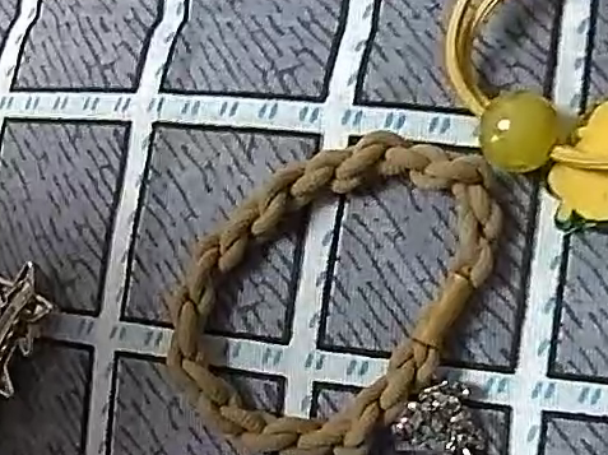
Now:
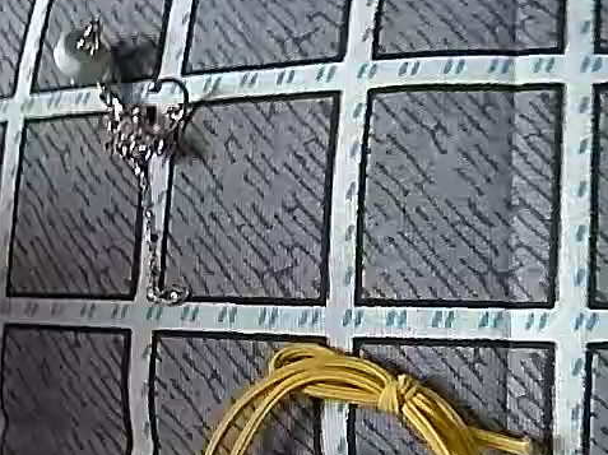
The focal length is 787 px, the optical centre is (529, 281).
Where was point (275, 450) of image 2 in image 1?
[514, 26]
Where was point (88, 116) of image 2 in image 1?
out of view
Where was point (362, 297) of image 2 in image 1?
out of view
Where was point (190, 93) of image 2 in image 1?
out of view
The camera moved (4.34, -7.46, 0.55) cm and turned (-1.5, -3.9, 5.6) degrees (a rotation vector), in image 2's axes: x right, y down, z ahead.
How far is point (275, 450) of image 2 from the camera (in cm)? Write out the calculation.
Match in image 1: (514, 26)
Lens distortion: too large to triangulate
Estimated depth ≈ 12.4 cm
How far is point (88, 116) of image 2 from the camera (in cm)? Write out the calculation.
Match in image 1: out of view, so can't triangulate
Estimated depth ≈ 13.2 cm
